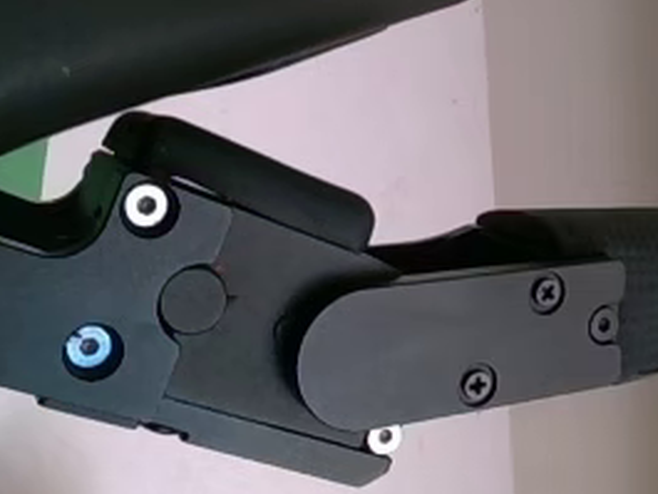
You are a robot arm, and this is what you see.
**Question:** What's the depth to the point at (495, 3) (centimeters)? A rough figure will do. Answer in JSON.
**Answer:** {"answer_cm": 61}

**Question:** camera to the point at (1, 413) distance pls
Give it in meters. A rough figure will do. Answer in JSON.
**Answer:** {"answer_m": 0.25}

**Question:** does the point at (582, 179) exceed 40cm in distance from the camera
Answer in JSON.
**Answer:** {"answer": true}

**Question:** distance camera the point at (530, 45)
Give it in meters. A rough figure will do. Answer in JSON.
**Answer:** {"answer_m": 0.61}

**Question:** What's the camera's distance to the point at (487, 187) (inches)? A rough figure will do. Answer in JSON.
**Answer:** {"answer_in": 24}

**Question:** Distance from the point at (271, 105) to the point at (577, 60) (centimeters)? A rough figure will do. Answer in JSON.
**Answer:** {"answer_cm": 30}

